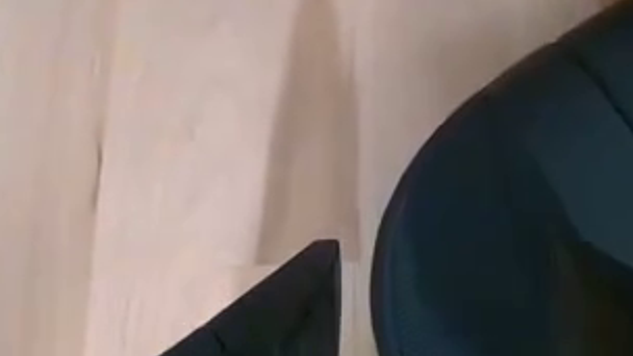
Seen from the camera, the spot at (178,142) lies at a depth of 22.0cm.
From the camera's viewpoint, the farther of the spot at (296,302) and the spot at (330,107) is the spot at (330,107).
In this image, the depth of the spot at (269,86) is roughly 21.9cm.
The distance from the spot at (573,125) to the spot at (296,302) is 9.3cm.
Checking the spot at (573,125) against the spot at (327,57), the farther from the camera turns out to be the spot at (327,57).
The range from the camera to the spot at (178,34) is 23.1cm.
